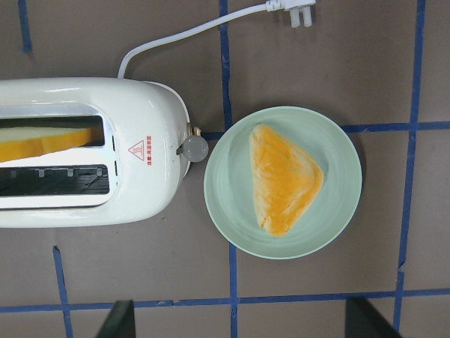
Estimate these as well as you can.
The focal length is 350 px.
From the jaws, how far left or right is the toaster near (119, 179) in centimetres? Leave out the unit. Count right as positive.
-9.3
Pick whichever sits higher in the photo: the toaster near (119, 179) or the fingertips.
the toaster near (119, 179)
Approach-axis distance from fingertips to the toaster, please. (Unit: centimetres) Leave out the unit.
14.7
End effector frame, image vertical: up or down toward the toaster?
up
